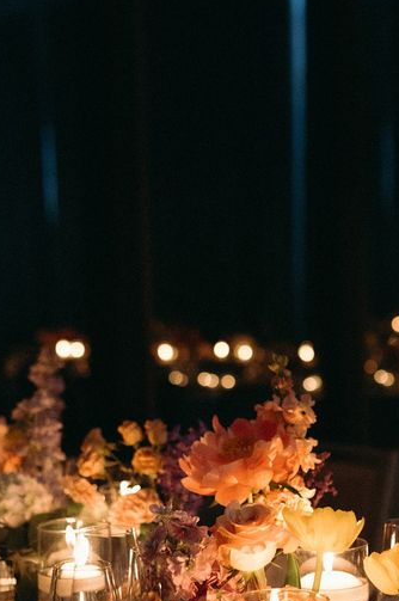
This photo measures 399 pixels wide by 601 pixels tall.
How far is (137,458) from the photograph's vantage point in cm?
161

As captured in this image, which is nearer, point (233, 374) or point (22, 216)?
point (233, 374)

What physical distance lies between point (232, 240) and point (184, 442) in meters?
6.57

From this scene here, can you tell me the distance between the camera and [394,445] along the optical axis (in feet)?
15.7

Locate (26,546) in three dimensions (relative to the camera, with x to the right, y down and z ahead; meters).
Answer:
(-0.26, 0.37, 1.74)

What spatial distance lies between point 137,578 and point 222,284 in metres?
6.82

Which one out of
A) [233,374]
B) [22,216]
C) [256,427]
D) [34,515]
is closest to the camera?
[256,427]

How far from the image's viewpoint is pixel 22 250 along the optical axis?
9610 mm

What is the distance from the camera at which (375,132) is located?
746 centimetres

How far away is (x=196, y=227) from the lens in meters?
8.31

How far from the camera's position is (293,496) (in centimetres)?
128

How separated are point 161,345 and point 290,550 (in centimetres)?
566

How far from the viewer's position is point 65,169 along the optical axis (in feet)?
29.8

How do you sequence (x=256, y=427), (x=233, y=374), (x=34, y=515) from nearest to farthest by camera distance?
(x=256, y=427) → (x=34, y=515) → (x=233, y=374)

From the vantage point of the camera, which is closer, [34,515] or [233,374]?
[34,515]

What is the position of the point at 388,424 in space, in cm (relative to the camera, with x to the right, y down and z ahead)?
(83, 55, 515)

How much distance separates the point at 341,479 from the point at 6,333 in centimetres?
737

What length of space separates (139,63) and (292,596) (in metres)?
3.20

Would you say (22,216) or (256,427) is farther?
(22,216)

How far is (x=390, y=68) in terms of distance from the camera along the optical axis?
7670 millimetres

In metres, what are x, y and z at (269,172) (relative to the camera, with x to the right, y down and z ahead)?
(0.46, -0.83, 7.87)

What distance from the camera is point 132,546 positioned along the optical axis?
4.68ft

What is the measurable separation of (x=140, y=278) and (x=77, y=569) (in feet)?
9.28
